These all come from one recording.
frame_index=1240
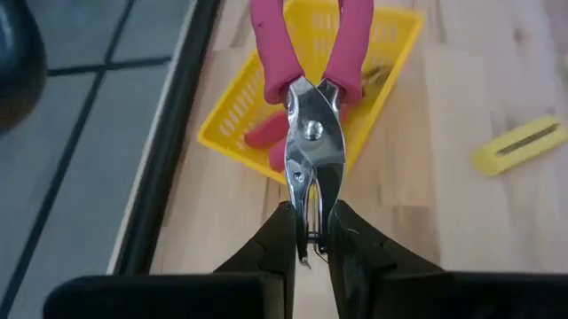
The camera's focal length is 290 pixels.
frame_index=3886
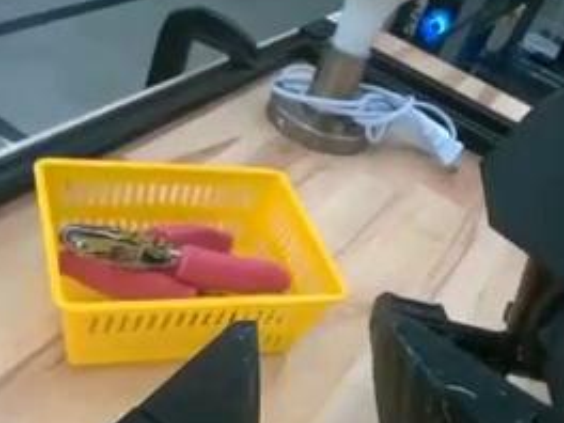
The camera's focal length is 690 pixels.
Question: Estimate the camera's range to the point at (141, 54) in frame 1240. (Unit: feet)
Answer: ~5.9 feet

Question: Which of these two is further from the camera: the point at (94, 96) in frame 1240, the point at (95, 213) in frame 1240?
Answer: The point at (94, 96) in frame 1240

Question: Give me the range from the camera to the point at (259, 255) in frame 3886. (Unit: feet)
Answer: ~1.4 feet

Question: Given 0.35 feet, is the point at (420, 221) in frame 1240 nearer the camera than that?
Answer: No

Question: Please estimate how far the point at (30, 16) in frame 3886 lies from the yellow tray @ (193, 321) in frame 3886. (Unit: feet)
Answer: ~8.1 feet

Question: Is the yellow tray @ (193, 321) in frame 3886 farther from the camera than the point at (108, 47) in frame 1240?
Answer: No

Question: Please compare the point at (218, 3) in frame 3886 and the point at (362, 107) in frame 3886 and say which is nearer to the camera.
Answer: The point at (362, 107) in frame 3886

